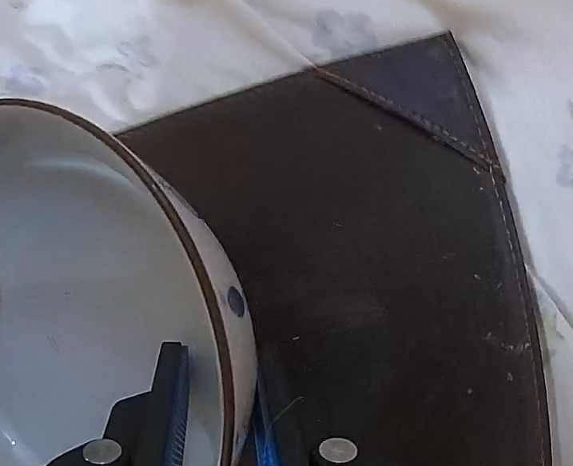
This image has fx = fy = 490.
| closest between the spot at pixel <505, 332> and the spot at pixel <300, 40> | spot at pixel <505, 332> |
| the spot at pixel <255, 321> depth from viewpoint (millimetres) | 156 |
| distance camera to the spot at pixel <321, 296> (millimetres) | 153 |
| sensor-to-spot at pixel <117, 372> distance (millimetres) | 127 |
